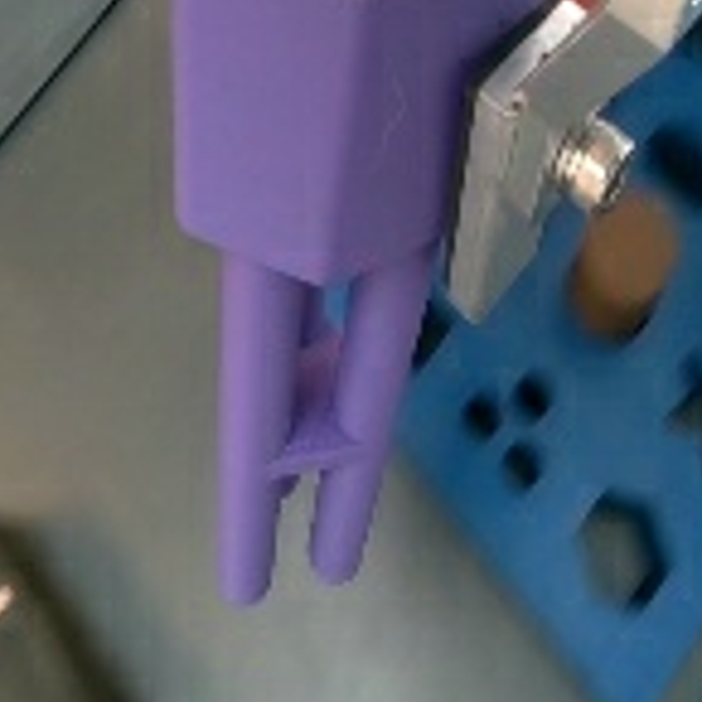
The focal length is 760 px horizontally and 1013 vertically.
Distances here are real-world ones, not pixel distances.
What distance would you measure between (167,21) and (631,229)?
1.104ft

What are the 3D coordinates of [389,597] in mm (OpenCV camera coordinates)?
(21, 102, 425)

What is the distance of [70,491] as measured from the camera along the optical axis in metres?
0.46

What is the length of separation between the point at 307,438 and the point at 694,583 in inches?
10.29

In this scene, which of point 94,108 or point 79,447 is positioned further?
point 94,108

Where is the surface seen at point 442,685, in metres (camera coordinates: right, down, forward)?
(0.049, 0.133, 0.413)

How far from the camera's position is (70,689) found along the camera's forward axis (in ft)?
1.23

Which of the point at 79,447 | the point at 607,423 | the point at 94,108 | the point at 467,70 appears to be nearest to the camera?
the point at 467,70

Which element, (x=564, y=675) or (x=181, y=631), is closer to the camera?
(x=564, y=675)

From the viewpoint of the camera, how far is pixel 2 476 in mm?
466

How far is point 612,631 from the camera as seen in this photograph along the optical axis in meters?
0.36

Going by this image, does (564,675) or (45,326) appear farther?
(45,326)

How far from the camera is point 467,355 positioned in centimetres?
39.3

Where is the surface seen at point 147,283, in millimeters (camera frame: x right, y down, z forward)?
(-130, -33, 480)

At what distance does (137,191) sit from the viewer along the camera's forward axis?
494 mm

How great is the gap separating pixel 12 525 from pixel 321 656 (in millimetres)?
193

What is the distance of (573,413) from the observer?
383 mm

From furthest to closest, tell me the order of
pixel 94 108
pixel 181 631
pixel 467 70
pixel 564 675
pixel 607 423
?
pixel 94 108
pixel 181 631
pixel 564 675
pixel 607 423
pixel 467 70

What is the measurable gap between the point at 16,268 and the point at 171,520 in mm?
170

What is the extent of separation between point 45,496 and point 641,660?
339mm

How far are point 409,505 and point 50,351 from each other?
0.783 ft

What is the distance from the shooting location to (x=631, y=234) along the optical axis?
345 millimetres

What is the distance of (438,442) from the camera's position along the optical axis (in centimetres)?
38.8
